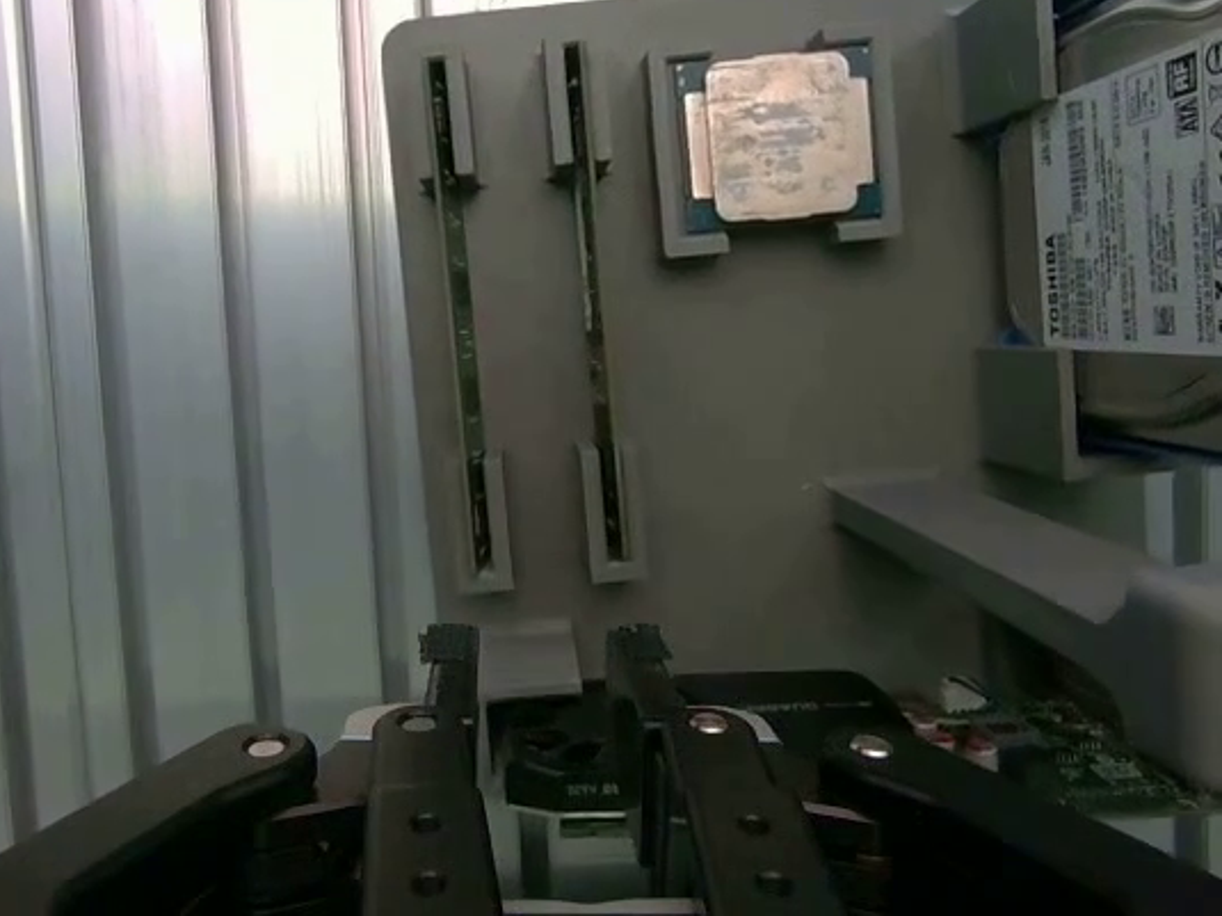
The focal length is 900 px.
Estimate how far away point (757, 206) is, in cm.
24.0
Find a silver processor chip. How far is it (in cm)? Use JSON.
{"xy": [777, 126], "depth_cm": 23.9}
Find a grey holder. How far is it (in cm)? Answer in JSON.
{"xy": [1134, 620], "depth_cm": 13.3}
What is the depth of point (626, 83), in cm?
25.1
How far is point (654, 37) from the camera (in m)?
0.251
